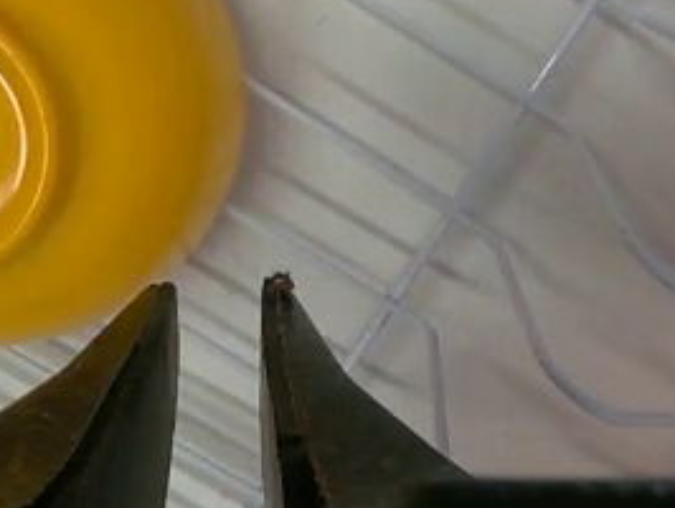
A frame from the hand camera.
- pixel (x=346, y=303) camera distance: 10.7 inches
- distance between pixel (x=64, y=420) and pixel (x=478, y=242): 7.3 inches
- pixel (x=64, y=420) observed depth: 3.7 inches
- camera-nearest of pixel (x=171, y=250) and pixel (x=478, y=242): Pixel (x=171, y=250)
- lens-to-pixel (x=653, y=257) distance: 10.7 inches
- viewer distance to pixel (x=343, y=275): 10.6 inches
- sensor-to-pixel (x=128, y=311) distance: 5.2 inches
